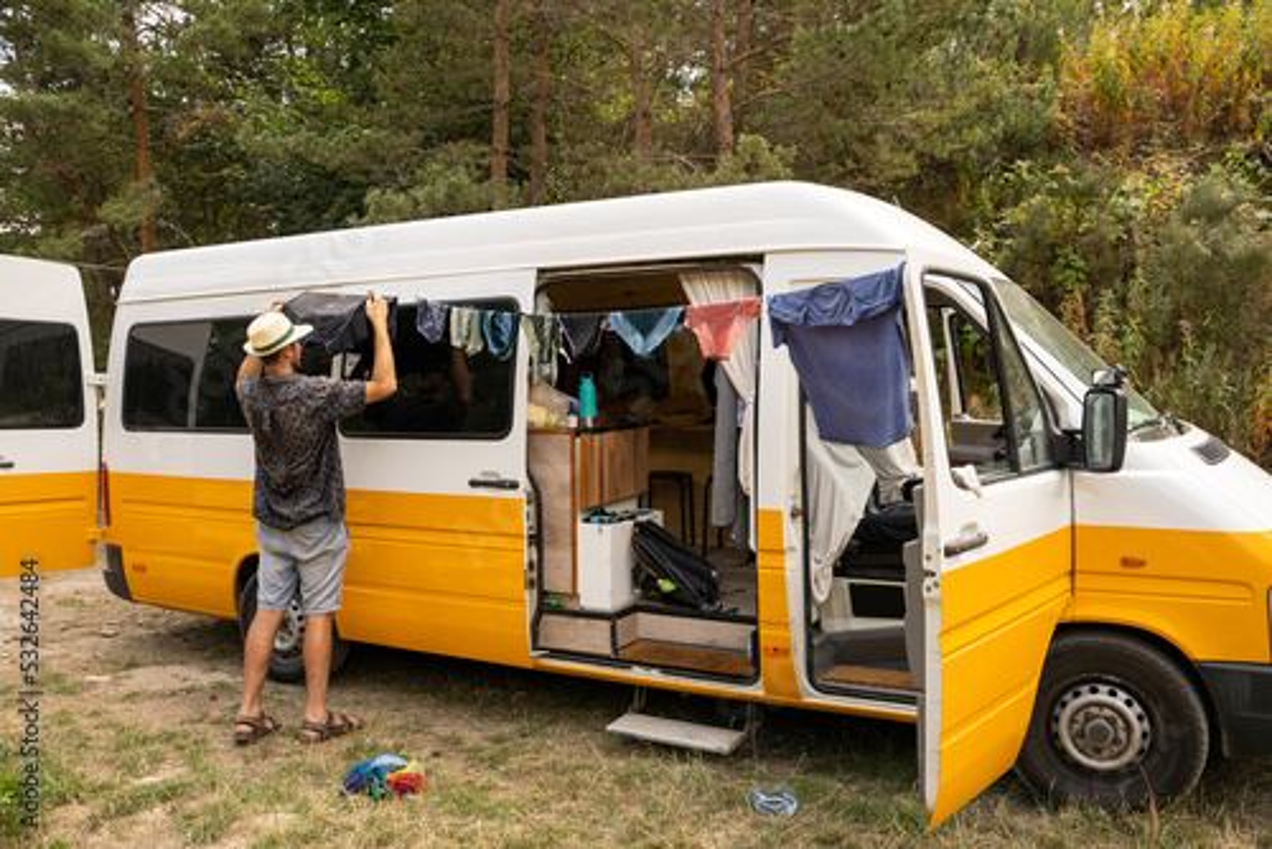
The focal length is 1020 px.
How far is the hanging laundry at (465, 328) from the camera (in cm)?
505.5
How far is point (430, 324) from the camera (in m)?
5.117
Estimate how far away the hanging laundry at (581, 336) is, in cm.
516.0
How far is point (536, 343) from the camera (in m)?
5.074
